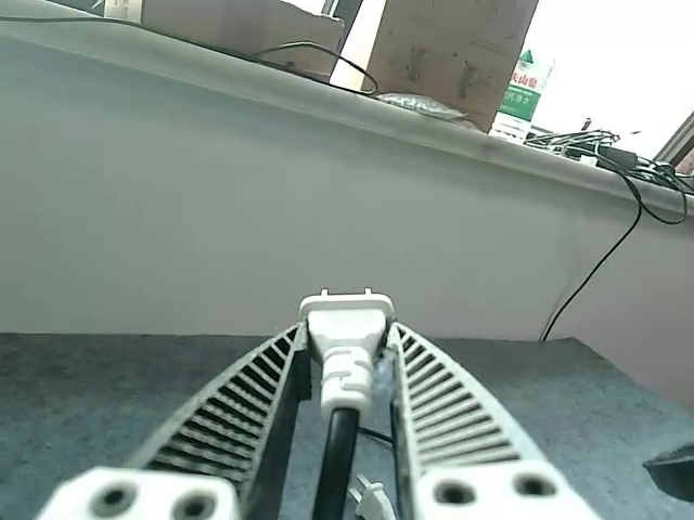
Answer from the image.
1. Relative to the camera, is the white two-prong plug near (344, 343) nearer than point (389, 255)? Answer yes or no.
Yes
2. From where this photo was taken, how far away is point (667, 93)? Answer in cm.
115.8 centimetres
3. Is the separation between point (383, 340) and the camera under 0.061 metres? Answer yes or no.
No
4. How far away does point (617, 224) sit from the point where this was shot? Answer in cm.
71.4 centimetres
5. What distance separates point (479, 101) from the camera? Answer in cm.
56.1 centimetres
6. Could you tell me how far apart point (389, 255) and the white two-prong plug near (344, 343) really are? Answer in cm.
44.3 centimetres
